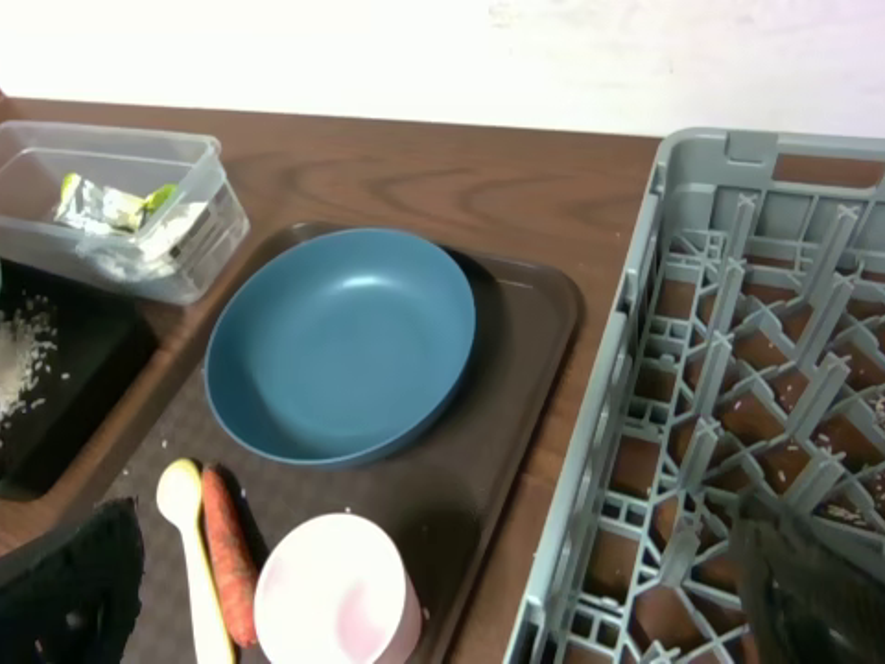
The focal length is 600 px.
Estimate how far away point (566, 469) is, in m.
0.28
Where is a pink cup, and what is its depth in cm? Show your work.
Pixel: (338, 609)
Endpoints: (257, 588), (412, 588)
Apparent size = 412 - 257 = 155 px
Real size: about 7.8 cm
Depth = focal length * real size / apparent size = 600 * 7.8 / 155 = 30.2 cm
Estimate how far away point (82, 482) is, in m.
0.46
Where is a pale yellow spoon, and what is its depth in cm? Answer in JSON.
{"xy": [177, 495], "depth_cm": 42.7}
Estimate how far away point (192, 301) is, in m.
0.55
